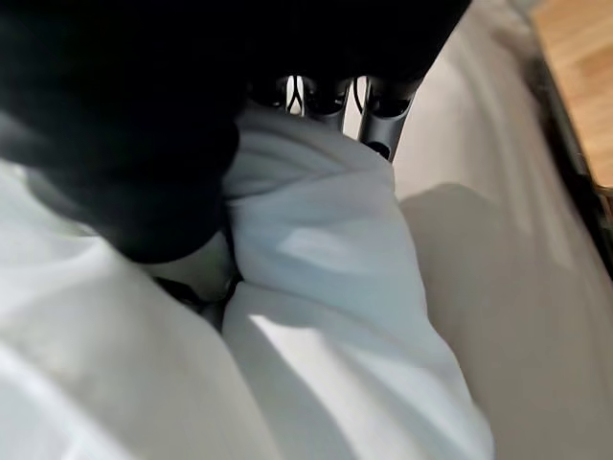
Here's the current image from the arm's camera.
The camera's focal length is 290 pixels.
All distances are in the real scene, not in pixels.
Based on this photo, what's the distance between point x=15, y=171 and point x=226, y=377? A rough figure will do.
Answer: 0.09 meters
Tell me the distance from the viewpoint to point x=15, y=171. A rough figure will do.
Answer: 0.08 meters
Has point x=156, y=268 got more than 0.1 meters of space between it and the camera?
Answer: no
